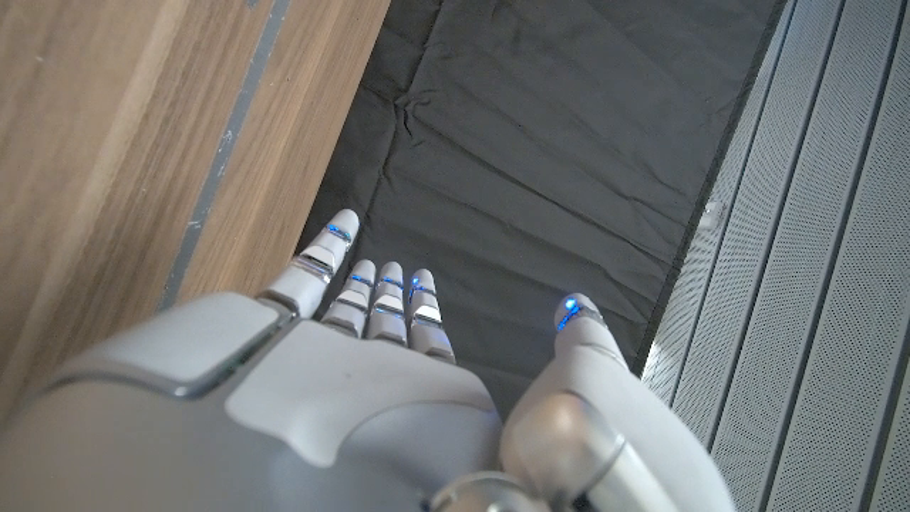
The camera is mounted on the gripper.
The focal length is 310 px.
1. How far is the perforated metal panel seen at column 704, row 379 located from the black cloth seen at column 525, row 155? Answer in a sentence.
I get 51.6 inches.
